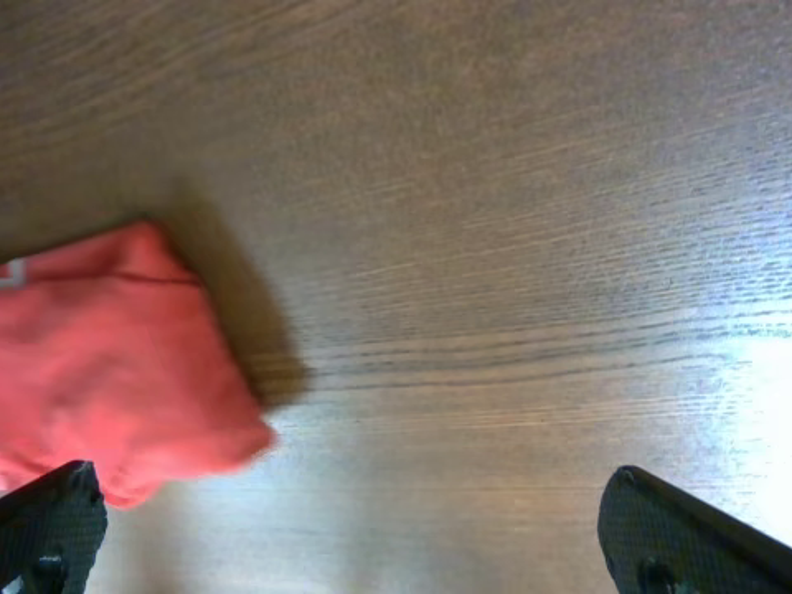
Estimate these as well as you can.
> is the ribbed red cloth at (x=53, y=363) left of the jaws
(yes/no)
yes
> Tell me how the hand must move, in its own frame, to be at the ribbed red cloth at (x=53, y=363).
left by 6.1 in / down by 3.0 in / forward by 6.5 in
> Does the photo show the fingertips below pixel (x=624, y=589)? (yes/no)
no
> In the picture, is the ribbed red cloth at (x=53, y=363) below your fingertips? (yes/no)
no
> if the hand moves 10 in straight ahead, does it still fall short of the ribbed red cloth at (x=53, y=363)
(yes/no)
no
